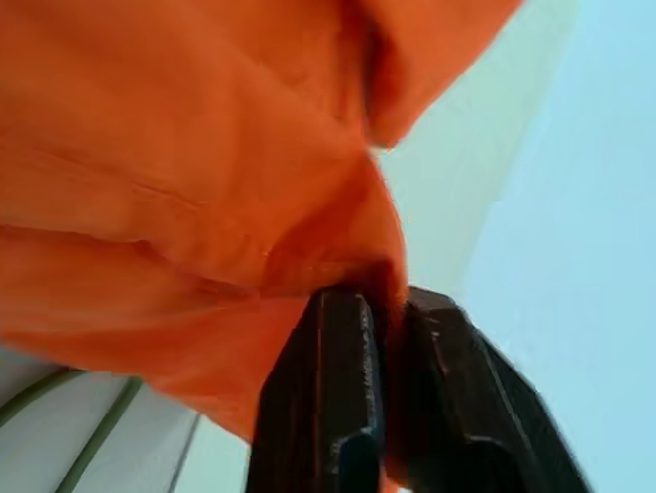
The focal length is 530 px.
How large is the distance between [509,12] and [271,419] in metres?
0.148

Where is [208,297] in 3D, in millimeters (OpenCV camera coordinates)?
(-22, 10, 98)

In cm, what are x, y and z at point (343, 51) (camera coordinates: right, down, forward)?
(0.4, -5.2, 14.0)

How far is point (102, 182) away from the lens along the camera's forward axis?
0.080 meters

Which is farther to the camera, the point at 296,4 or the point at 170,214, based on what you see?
the point at 296,4

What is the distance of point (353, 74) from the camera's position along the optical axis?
0.144 m

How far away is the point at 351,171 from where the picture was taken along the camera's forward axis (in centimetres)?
9.2

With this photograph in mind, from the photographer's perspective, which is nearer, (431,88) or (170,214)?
(170,214)

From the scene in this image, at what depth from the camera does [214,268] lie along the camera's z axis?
0.089 m

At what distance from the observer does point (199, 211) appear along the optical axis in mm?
84

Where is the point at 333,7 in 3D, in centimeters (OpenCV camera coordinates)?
(0.1, -6.2, 13.7)

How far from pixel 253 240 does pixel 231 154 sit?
1.5cm

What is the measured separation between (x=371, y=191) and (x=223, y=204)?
24 millimetres

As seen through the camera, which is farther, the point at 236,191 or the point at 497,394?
the point at 236,191

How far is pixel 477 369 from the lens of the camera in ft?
0.215

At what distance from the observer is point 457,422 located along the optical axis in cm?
5.9

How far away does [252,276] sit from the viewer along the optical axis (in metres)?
0.091

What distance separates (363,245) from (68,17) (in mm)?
64

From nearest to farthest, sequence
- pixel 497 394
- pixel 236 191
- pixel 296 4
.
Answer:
pixel 497 394 < pixel 236 191 < pixel 296 4

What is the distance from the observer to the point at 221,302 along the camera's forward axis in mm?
98

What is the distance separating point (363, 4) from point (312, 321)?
98 millimetres

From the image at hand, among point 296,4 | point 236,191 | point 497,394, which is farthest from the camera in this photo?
point 296,4

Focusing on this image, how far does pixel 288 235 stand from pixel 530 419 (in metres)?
0.049
